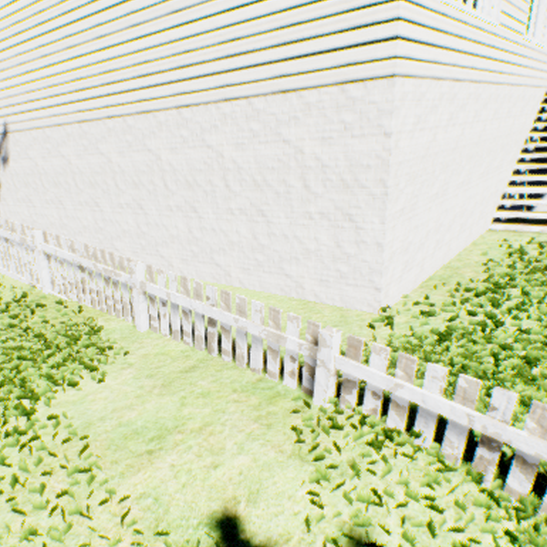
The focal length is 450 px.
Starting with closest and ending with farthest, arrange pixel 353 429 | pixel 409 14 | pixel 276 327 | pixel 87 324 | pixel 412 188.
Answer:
pixel 353 429 → pixel 276 327 → pixel 409 14 → pixel 87 324 → pixel 412 188

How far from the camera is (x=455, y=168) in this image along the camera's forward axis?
754 cm

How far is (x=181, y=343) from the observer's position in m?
5.13

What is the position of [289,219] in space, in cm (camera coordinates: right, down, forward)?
(17, -69, 624)

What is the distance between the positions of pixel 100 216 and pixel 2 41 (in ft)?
13.5

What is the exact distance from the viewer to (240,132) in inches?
248

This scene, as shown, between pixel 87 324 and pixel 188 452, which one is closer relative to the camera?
pixel 188 452

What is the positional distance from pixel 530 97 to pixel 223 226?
8.47m

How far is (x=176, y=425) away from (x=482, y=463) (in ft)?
7.28

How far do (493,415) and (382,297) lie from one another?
2.85 metres

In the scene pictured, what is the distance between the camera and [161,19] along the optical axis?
6555 millimetres

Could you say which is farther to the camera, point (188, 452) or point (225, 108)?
point (225, 108)

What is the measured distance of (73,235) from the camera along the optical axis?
30.3 feet

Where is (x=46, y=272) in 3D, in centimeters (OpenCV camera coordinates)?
(-370, -2, 695)

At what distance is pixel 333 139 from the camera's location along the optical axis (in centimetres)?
564

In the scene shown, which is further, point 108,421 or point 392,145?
point 392,145

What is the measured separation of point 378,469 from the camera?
126 inches

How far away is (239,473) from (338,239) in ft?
11.4

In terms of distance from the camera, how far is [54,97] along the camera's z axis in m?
8.35

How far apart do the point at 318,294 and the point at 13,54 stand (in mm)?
7756

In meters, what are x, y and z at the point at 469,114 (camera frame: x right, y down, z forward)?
(2.87, -2.34, 7.68)

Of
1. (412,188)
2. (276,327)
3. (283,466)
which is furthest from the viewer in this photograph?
(412,188)

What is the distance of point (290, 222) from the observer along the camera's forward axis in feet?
20.5
